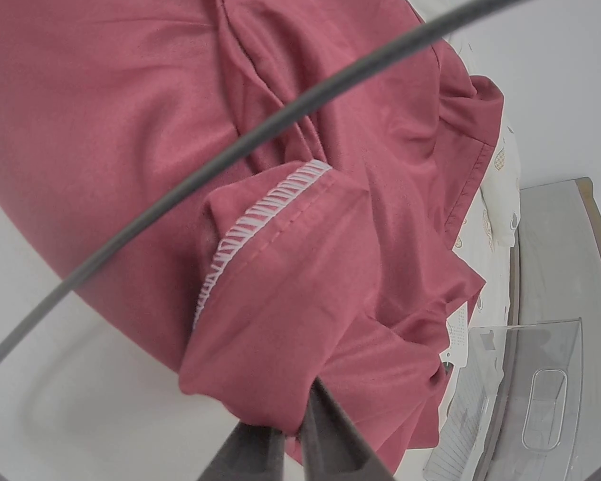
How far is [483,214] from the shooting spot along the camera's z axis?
425 millimetres

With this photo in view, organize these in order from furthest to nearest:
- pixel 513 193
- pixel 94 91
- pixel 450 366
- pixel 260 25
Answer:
pixel 513 193
pixel 450 366
pixel 260 25
pixel 94 91

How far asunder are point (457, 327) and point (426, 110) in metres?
0.202

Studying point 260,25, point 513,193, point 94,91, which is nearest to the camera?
point 94,91

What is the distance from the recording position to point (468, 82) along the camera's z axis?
8.05 inches

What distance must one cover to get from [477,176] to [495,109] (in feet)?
0.248

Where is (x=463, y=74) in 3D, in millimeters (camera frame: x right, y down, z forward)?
(169, -173, 199)

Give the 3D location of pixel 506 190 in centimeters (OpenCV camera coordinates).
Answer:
(42.0, -10.6, 40.9)

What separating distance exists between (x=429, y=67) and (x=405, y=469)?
37.0cm

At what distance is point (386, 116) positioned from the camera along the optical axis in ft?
0.607

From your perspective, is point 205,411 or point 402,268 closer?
point 205,411

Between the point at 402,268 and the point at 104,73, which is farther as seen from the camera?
the point at 402,268

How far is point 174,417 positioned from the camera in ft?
0.220

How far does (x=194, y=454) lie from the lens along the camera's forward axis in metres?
0.068

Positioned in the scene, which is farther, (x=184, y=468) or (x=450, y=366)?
(x=450, y=366)

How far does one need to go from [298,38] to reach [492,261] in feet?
1.805

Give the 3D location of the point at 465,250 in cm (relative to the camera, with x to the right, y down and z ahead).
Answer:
(21.9, 1.1, 29.0)

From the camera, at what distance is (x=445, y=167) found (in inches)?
9.69

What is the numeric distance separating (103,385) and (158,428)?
2.4cm

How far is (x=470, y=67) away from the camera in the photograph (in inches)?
13.93

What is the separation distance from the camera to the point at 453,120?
22.5 cm

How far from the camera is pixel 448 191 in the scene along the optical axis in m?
0.248

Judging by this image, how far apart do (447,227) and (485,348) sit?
0.172 m
